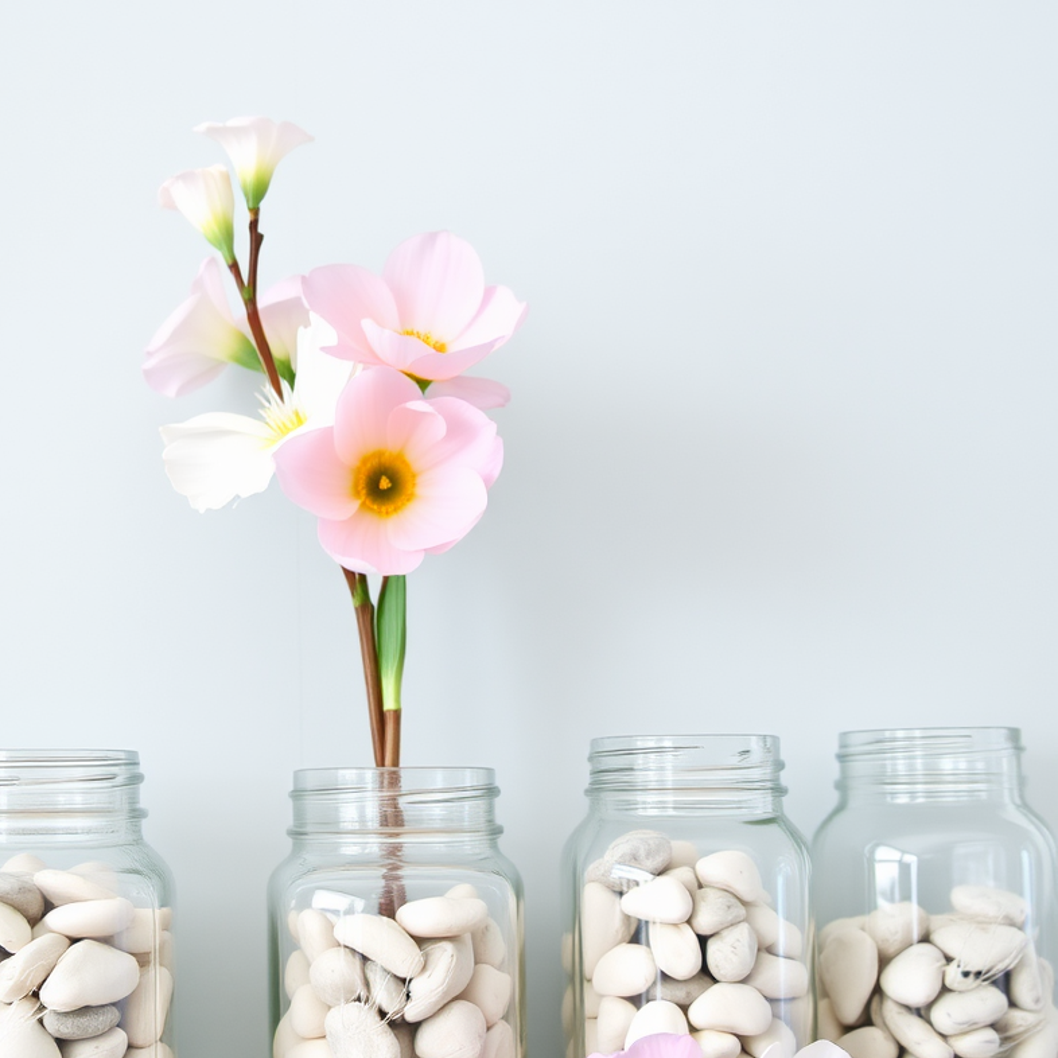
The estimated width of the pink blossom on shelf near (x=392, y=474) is 64 millimeters.
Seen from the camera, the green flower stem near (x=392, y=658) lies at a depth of 511 millimeters.
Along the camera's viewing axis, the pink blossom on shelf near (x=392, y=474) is 486 millimeters out.
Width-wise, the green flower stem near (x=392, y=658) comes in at 8 millimeters.
